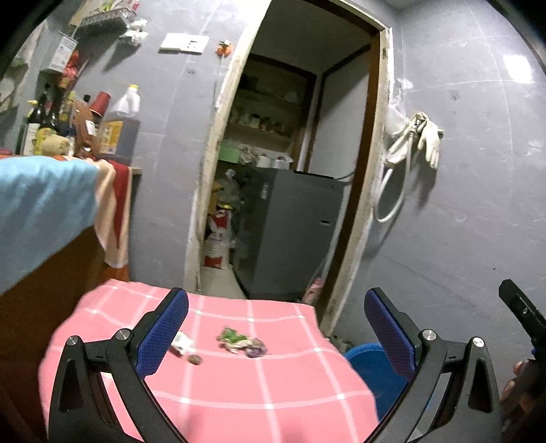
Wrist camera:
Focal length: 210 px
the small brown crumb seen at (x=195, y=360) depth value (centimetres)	24.8
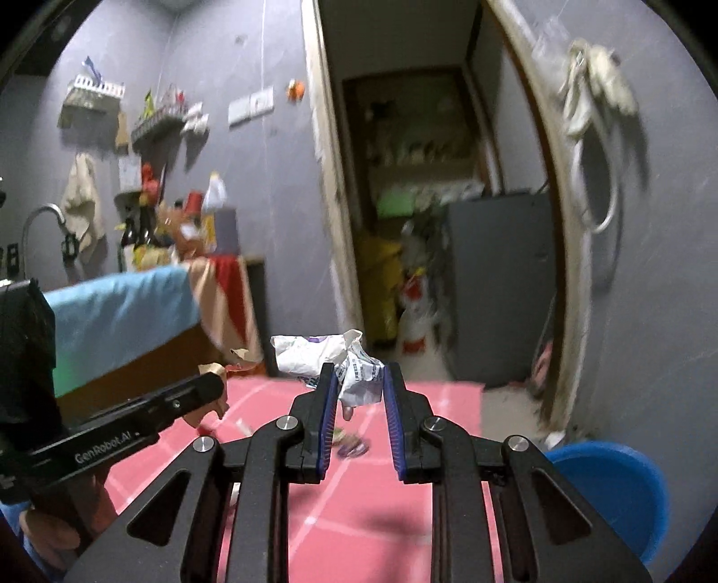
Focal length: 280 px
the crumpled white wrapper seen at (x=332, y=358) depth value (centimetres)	12.4
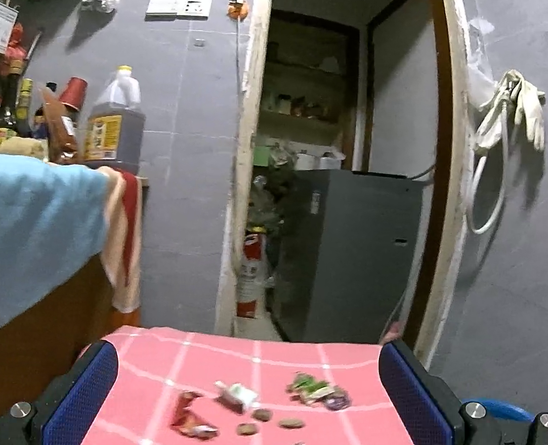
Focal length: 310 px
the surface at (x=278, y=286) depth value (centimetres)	167.4
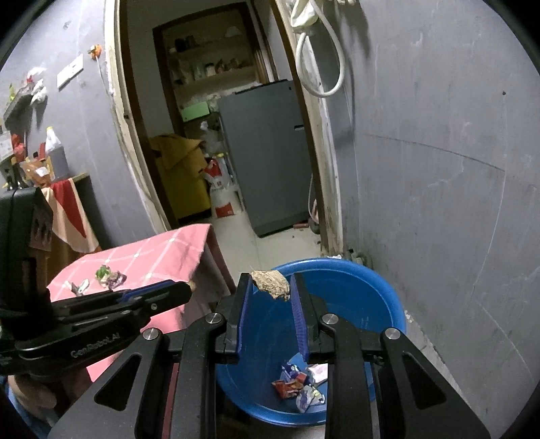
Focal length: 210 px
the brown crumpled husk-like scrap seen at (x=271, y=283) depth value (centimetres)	15.1
